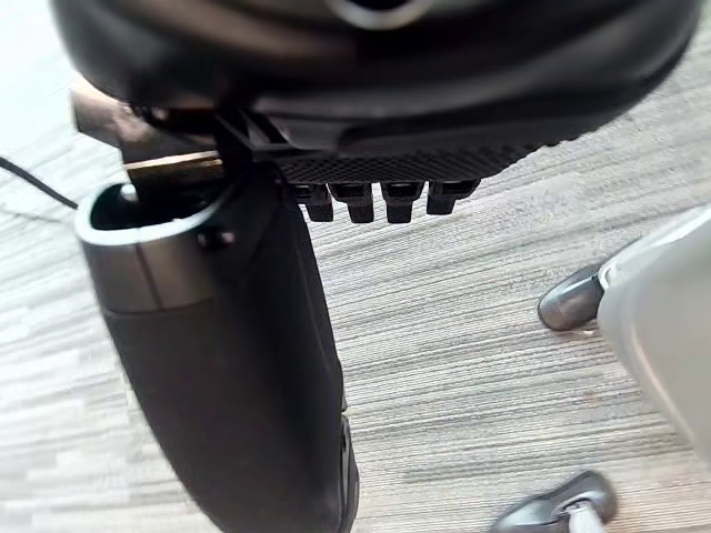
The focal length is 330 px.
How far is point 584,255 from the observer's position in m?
0.520

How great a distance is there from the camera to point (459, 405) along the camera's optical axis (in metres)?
0.548

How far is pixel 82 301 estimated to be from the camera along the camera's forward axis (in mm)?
784

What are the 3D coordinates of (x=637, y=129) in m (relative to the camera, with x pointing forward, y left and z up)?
(0.521, -0.425, 0.221)

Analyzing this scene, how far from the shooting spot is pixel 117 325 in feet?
0.153

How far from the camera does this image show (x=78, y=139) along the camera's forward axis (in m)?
0.849

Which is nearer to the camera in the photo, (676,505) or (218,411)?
(218,411)

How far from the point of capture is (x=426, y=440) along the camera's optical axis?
1.823 ft

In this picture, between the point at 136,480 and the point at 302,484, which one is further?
the point at 136,480

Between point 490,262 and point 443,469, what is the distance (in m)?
0.346

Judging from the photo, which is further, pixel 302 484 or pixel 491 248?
pixel 491 248

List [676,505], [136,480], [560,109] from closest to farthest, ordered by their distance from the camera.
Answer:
[560,109]
[676,505]
[136,480]

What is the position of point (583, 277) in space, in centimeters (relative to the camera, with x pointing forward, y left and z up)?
(49.6, -32.4, -1.0)

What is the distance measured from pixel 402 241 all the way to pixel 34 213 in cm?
97.3

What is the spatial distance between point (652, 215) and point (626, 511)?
0.431m

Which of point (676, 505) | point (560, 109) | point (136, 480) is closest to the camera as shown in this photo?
point (560, 109)

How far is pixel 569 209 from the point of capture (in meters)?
0.534

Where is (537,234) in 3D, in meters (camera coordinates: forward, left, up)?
(0.543, -0.279, 0.058)

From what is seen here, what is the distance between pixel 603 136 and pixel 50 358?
4.070 ft

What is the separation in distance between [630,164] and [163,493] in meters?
1.038

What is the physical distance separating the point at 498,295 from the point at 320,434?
531 millimetres

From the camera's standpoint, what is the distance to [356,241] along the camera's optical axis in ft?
2.051

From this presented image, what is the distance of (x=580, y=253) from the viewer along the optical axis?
20.55 inches
